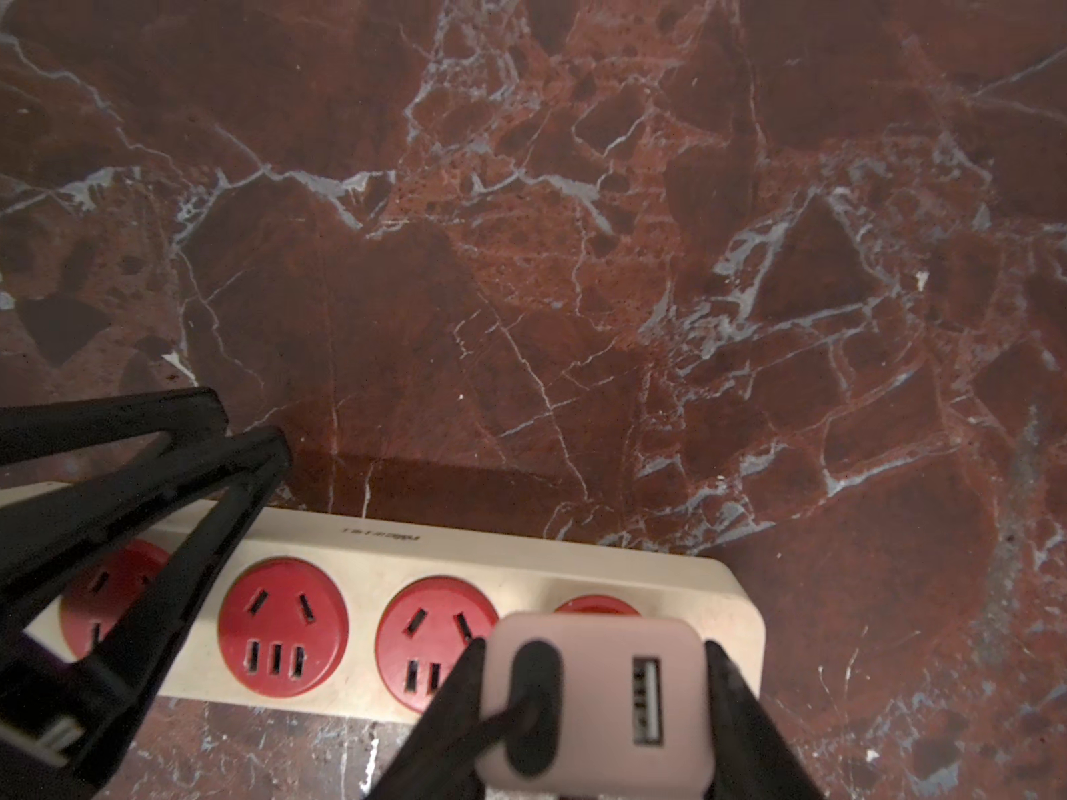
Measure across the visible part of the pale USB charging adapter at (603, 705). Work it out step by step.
Real span ≈ 3.9 cm
Endpoints: (482, 700), (708, 710)
Span in the image = √((708 - 482)² + (710 - 700)²) = 226 px
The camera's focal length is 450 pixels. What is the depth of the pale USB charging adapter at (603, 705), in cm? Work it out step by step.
Depth = focal length × real span / span in the image = 450 × 3.9 / 226 = 7.8 cm
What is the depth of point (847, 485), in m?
0.159
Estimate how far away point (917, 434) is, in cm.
15.9
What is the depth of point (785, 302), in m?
0.159
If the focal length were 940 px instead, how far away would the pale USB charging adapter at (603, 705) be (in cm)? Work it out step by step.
Depth = focal length × real span / span in the image = 940 × 3.9 / 226 = 16.2 cm
